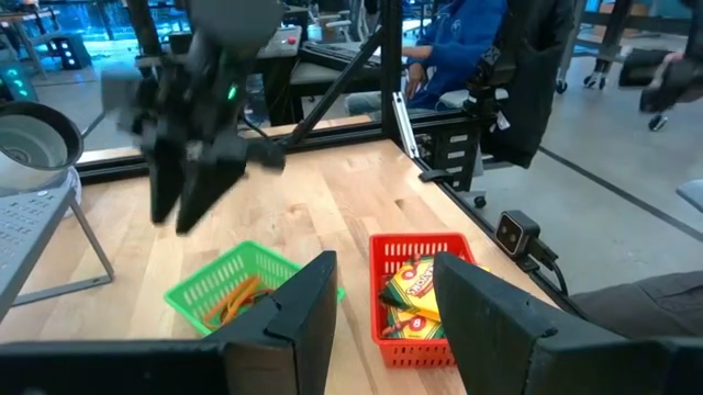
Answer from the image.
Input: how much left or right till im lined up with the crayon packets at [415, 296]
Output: 0.051 meters right
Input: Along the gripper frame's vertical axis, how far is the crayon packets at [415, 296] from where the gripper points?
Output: 0.159 meters down
